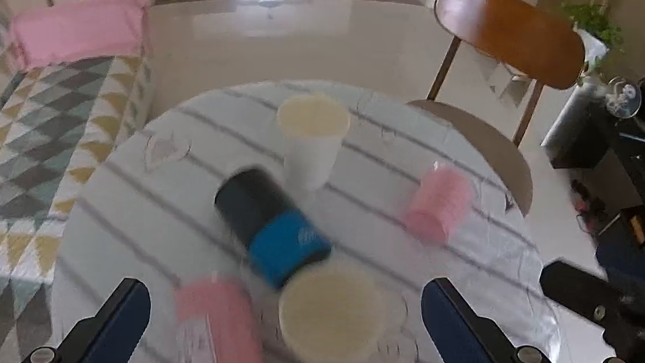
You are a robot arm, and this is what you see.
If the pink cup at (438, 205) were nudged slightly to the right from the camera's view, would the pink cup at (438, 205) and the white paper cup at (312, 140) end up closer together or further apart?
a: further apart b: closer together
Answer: a
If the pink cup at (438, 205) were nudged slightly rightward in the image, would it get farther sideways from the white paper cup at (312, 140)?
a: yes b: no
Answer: a
